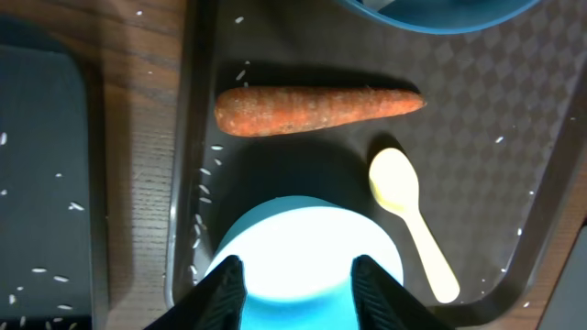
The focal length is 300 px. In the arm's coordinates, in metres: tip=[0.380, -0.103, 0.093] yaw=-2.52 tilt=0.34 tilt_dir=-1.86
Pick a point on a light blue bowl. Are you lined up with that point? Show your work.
Light blue bowl: pixel (428, 16)
Going straight down, the gripper lands at: (253, 181)
Offset right in the image ≈ 0.089 m
Offset up in the image ≈ 0.094 m
Image right, in the arm's axes = (cos(yaw), sin(yaw)) = (cos(-2.52), sin(-2.52)) = (-0.813, -0.582)
Image up, in the arm's axes = (-sin(yaw), cos(yaw)) = (0.582, -0.813)
Move = offset right * image right + offset up * image up = 0.089 * (-0.813, -0.582) + 0.094 * (0.582, -0.813) = (-0.018, -0.128) m
New position = tip + move = (0.380, -0.103) + (-0.018, -0.128) = (0.362, -0.231) m
Distance to move = sqrt((-0.018)^2 + (-0.128)^2) = 0.129 m
Lined up (within 0.02 m)? 0.129 >= 0.02, so no
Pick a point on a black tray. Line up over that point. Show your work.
Black tray: pixel (492, 142)
Going straight down, the gripper lands at: (253, 181)
Offset right in the image ≈ 0.180 m
Offset up in the image ≈ 0.018 m
Image right, in the arm's axes = (cos(yaw), sin(yaw)) = (cos(-2.52), sin(-2.52)) = (-0.813, -0.582)
Image up, in the arm's axes = (-sin(yaw), cos(yaw)) = (0.582, -0.813)
Move = offset right * image right + offset up * image up = 0.180 * (-0.813, -0.582) + 0.018 * (0.582, -0.813) = (-0.136, -0.119) m
New position = tip + move = (0.380, -0.103) + (-0.136, -0.119) = (0.244, -0.222) m
Distance to move = sqrt((-0.136)^2 + (-0.119)^2) = 0.181 m
Lined up before moving (within 0.02 m)? 0.181 >= 0.02, so no
